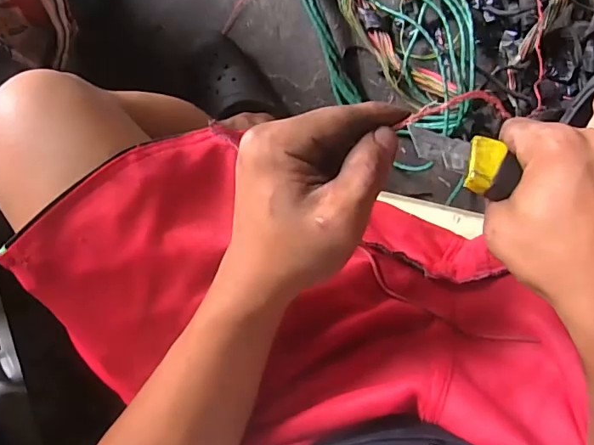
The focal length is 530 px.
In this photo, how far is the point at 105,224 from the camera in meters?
0.298

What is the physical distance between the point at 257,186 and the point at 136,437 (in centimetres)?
16.7

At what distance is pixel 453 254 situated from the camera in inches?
15.09

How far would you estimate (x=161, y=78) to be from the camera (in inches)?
35.62

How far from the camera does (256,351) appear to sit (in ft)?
0.926

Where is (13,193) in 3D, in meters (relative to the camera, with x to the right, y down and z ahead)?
(-0.189, -0.024, 0.318)

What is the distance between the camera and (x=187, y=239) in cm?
31.8

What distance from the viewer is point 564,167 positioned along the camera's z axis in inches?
8.61

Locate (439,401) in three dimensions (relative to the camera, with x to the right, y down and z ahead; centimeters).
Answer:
(8.6, 9.7, 28.3)

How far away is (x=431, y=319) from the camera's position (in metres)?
0.349

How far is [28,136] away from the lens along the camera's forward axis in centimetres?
31.1

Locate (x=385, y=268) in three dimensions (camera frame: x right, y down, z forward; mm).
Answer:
(62, 31, 361)

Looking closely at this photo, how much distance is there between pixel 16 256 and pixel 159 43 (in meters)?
0.698

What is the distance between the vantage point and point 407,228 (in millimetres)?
386

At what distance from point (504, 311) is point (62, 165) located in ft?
1.006
